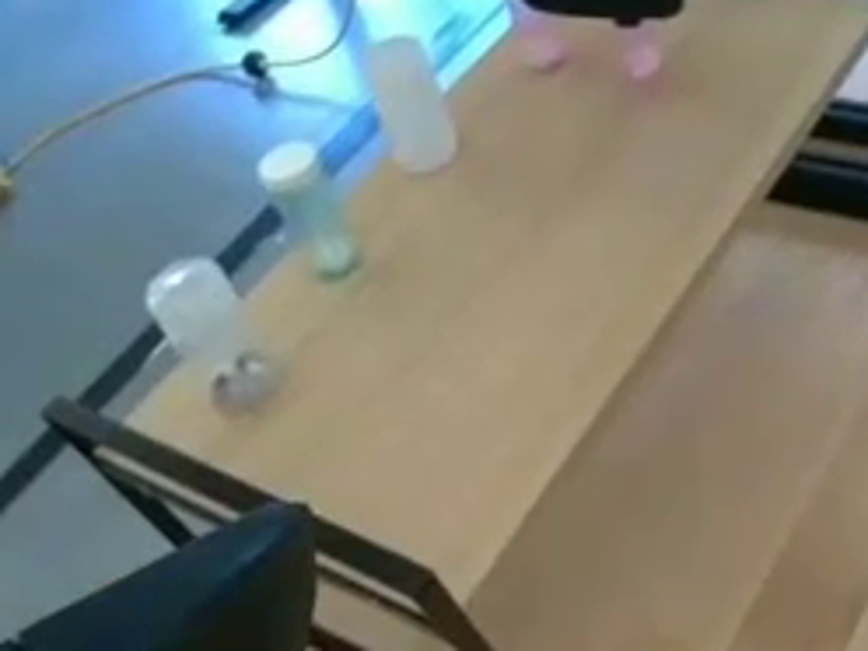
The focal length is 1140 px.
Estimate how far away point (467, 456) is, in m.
0.44
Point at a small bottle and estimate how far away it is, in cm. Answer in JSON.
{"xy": [292, 176], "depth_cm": 48.5}
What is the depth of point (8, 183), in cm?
264.1
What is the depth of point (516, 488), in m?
0.42
